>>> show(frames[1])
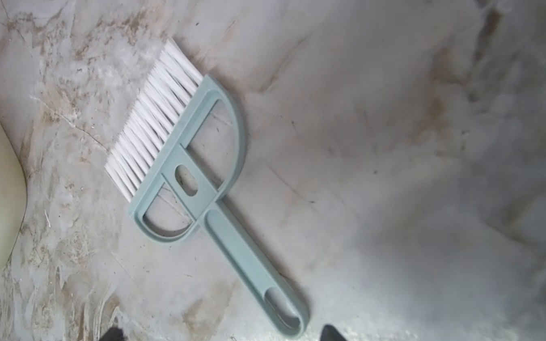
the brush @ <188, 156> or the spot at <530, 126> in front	the spot at <530, 126>
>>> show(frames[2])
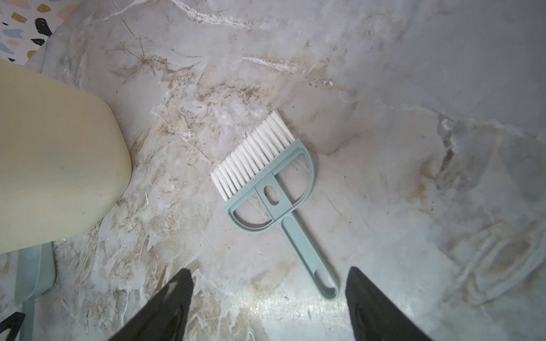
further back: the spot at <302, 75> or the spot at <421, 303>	the spot at <302, 75>
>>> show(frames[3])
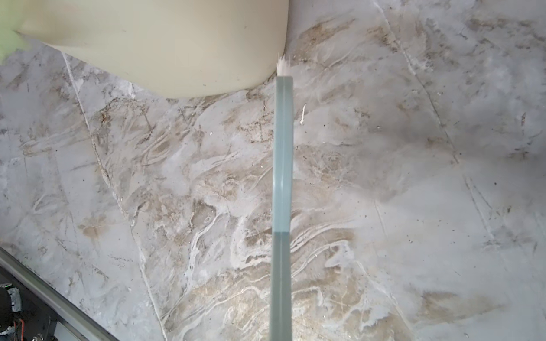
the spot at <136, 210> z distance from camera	37cm
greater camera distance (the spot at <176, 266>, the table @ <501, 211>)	the spot at <176, 266>
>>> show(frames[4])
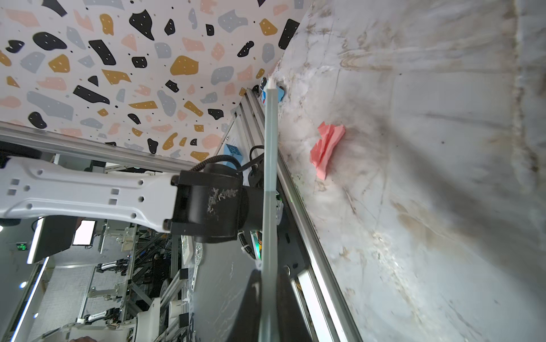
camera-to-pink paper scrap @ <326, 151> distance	24cm
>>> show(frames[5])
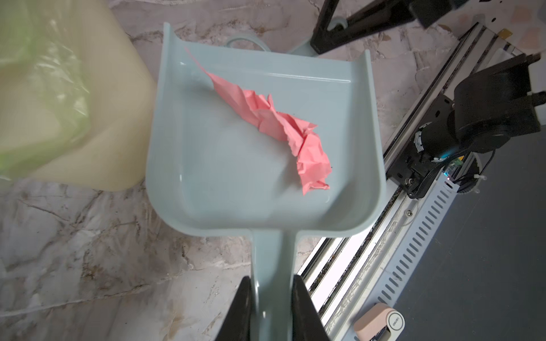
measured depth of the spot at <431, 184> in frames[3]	24cm
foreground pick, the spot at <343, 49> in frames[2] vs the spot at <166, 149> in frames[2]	the spot at <343, 49> in frames[2]
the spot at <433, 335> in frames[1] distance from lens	12cm
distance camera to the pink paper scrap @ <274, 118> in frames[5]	11cm
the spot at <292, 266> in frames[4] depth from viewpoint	26cm
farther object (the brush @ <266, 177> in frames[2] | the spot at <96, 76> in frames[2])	the spot at <96, 76> in frames[2]
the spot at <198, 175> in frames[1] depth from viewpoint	16cm
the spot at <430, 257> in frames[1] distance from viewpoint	12cm
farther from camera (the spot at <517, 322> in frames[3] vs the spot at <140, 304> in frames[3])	the spot at <140, 304> in frames[3]
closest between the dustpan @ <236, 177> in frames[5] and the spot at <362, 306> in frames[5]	the dustpan @ <236, 177> in frames[5]
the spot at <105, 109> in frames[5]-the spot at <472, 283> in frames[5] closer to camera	the spot at <105, 109> in frames[5]
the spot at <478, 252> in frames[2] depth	13cm
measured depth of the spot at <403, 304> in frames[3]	23cm
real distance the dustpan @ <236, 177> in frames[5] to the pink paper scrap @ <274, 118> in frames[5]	4cm
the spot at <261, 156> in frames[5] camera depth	12cm
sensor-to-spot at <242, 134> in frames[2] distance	22cm
